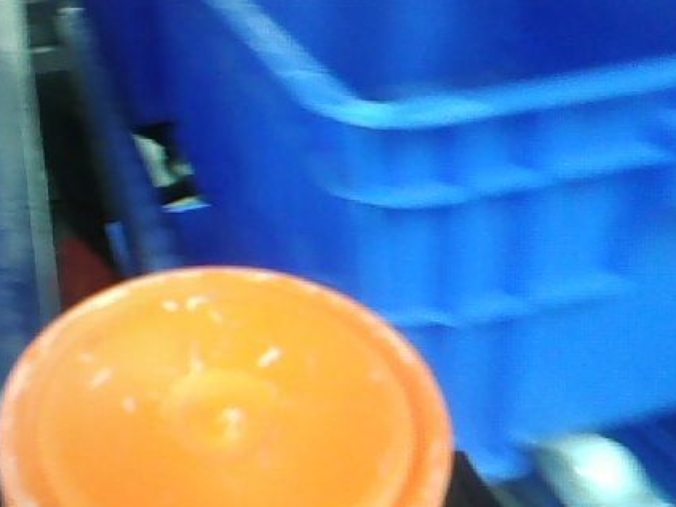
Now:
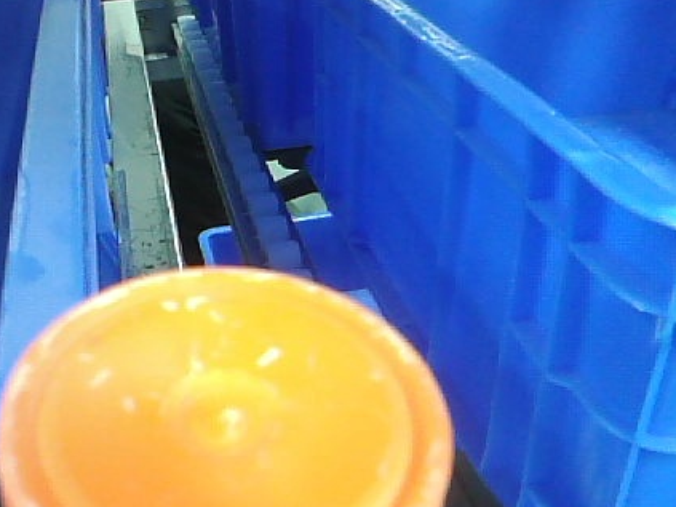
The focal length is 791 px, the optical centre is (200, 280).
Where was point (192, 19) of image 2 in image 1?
[79, 11]
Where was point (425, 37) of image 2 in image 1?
[214, 2]
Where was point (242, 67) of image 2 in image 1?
[107, 50]
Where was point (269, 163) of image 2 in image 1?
[140, 140]
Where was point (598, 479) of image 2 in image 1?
hidden
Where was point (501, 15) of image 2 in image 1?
out of view
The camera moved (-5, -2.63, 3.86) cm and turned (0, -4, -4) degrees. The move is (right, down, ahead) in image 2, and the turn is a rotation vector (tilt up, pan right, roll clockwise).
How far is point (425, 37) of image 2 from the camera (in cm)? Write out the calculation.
Match in image 1: (214, 2)
Lens distortion: small
Without the rotation = (214, 2) rotated by (0, 4, 4) degrees = (289, 4)
Disparity in x = 289 - 425 = -136 px
Pixels from centre = 289 - 200 = 89 px
Depth = (focal length · move right - pixels from centre · move ahead) / disparity = (791 · (-5) - 89 · 3.86) / (-136) = (-3955 - 343.54) / (-136) = -4298.54 / (-136) = 31.6 cm
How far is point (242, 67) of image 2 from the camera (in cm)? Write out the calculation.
Match in image 1: (107, 50)
Lens distortion: small
Without the rotation = (107, 50) rotated by (0, 4, 4) degrees = (179, 47)
Disparity in x = 179 - 242 = -63 px
Pixels from centre = 179 - 200 = -21 px
Depth = (focal length · move right - pixels from centre · move ahead) / disparity = (791 · (-5) - (-21) · 3.86) / (-63) = (-3955 - (-81.06)) / (-63) = -3873.94 / (-63) = 61.5 cm
